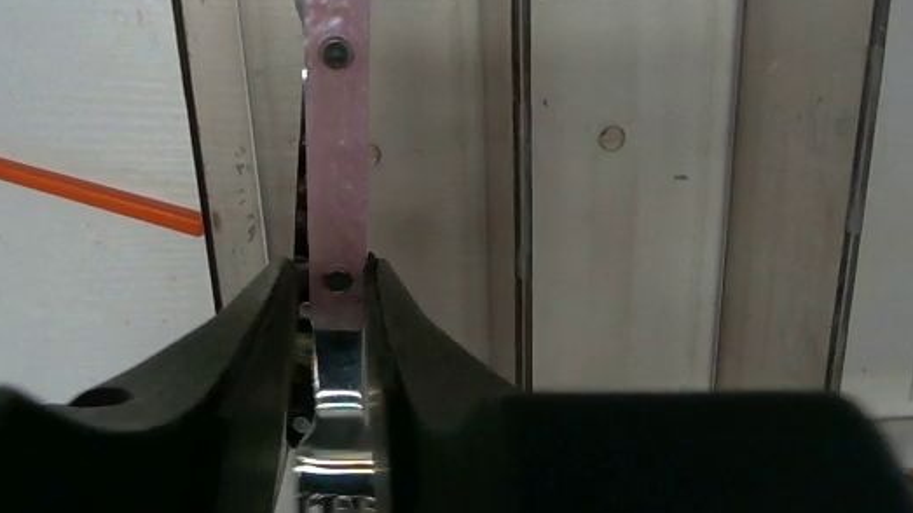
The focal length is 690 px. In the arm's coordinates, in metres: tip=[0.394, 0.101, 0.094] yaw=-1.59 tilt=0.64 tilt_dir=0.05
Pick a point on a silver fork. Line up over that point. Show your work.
Silver fork: at (337, 84)
Spot straight below the gripper: (329, 274)
Error right in the image ≈ 0.003 m
Error up in the image ≈ 0.041 m
Image right, in the arm's axes = (cos(yaw), sin(yaw)) = (cos(-1.59), sin(-1.59)) = (-0.019, -1.000)
Image up, in the arm's axes = (-sin(yaw), cos(yaw)) = (1.000, -0.019)
Move = error right × image right + error up × image up = 0.003 × (-0.019, -1.000) + 0.041 × (1.000, -0.019) = (0.041, -0.004) m
Target = tip + move = (0.394, 0.101) + (0.041, -0.004) = (0.435, 0.097) m
Length of the move = √(0.041² + (-0.004)²) = 0.041 m
Lined up already (within 0.02 m)? 0.041 ≥ 0.02, so no
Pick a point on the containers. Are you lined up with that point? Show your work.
Containers: at (622, 32)
Spot straight below the gripper: (329, 274)
Error right in the image ≈ 0.083 m
Error up in the image ≈ 0.052 m
Image right, in the arm's axes = (cos(yaw), sin(yaw)) = (cos(-1.59), sin(-1.59)) = (-0.019, -1.000)
Image up, in the arm's axes = (-sin(yaw), cos(yaw)) = (1.000, -0.019)
Move = error right × image right + error up × image up = 0.083 × (-0.019, -1.000) + 0.052 × (1.000, -0.019) = (0.050, -0.084) m
Target = tip + move = (0.394, 0.101) + (0.050, -0.084) = (0.444, 0.017) m
Length of the move = √(0.050² + (-0.084)²) = 0.098 m
Lined up (within 0.02 m)? 0.098 ≥ 0.02, so no
